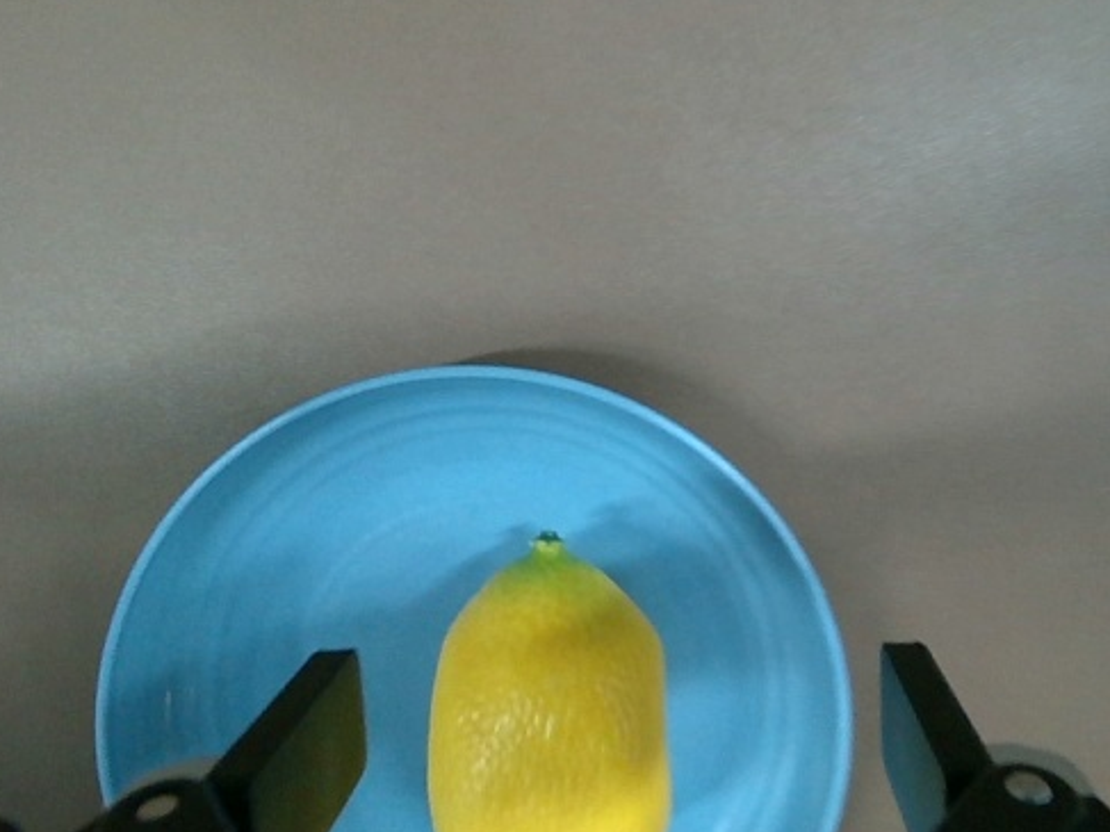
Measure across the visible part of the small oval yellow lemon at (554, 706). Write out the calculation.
Real size ≈ 5.7 cm
Opposite edges: (431, 706), (666, 706)
Size in pixels = 666 - 431 = 235 px
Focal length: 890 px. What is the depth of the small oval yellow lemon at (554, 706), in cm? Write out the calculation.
Depth = focal length · real size / size in pixels = 890 · 5.7 / 235 = 21.6 cm
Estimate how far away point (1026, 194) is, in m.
0.252
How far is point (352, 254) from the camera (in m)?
0.248
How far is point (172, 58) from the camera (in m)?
0.242
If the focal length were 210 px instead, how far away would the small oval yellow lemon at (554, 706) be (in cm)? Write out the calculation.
Depth = focal length · real size / size in pixels = 210 · 5.7 / 235 = 5.1 cm
